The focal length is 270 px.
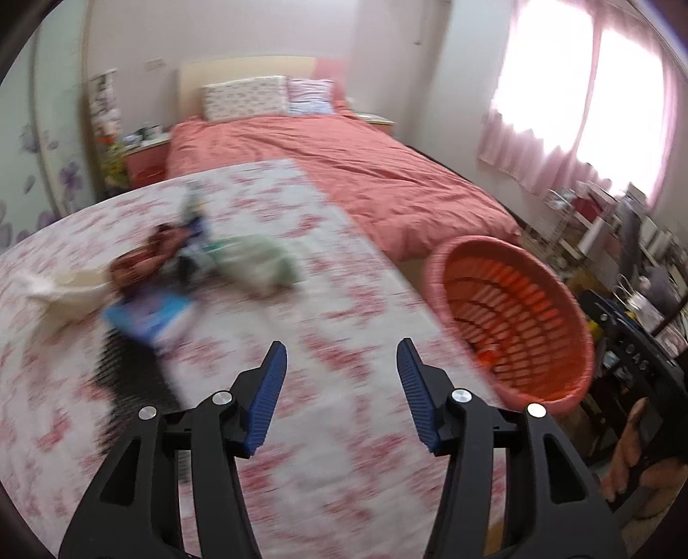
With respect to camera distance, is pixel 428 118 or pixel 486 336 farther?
pixel 428 118

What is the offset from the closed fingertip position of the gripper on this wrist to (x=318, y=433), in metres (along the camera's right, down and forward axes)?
(-0.016, 0.065, 0.021)

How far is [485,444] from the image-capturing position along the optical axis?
5.3 cm

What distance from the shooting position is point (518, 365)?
0.383 m

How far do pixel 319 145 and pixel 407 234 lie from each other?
0.903 metres

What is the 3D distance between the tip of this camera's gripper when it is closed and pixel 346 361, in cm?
6.8

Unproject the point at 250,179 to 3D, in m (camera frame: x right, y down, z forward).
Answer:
(-0.148, -0.162, 0.385)

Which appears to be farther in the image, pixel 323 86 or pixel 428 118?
pixel 428 118

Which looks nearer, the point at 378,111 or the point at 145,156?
the point at 145,156

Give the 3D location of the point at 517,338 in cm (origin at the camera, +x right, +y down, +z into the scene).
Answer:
(31.6, 10.5, 39.7)

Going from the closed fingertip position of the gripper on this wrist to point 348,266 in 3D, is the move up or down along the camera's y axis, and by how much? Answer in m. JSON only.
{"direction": "up", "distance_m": 0.049}

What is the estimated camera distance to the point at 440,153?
2.668 metres

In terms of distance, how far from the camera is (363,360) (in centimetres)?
19.6

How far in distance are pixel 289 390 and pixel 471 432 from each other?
0.139m

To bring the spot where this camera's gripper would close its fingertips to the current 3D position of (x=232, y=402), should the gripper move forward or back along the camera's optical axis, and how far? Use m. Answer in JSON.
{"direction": "back", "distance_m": 0.059}

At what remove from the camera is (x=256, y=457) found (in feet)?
0.436

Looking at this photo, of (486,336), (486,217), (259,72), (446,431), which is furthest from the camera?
(259,72)

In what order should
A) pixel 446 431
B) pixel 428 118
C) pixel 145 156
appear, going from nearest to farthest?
pixel 446 431 < pixel 145 156 < pixel 428 118

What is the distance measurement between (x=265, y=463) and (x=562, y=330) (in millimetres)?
429

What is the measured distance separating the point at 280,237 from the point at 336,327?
0.425 ft

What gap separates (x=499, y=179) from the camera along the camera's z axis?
2.138 metres

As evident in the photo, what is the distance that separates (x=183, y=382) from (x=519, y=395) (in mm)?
283

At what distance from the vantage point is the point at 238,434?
0.062m

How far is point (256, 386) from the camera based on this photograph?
0.082 m

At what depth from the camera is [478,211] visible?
3.275 ft

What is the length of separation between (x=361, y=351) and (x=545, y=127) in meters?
2.538

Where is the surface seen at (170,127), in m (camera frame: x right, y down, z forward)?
(-1.432, -1.273, 1.594)
